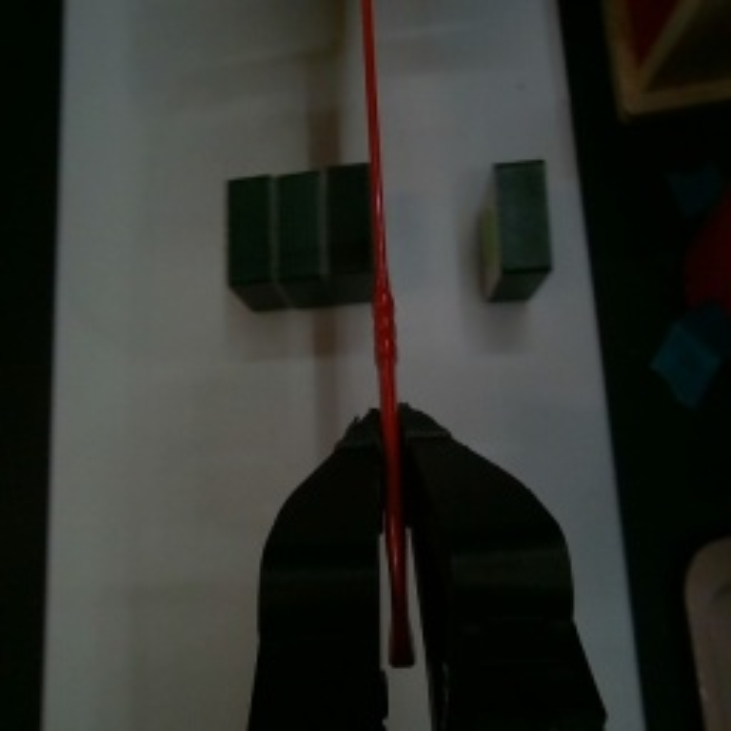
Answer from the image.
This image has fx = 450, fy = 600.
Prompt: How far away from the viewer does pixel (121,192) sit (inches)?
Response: 9.9 in

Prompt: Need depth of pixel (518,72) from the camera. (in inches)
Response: 9.3 in

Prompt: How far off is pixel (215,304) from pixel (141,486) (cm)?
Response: 8.0 cm

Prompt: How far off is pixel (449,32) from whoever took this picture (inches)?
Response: 9.6 in

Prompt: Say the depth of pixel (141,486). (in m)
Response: 0.227 m

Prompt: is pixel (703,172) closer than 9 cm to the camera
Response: nope

